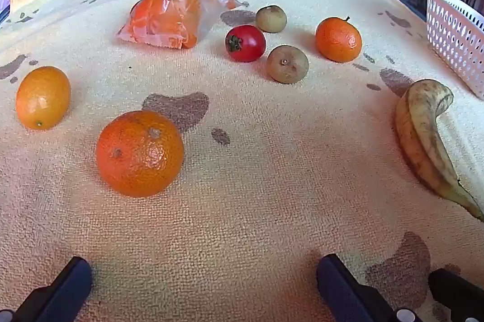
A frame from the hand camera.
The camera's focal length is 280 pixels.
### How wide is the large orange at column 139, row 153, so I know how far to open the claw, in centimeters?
4 centimeters

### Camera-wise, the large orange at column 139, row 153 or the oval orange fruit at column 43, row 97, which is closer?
the large orange

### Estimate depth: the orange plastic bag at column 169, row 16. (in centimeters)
17 centimeters

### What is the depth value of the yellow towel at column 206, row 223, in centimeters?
12 centimeters

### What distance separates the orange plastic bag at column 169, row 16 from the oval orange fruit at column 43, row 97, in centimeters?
10 centimeters

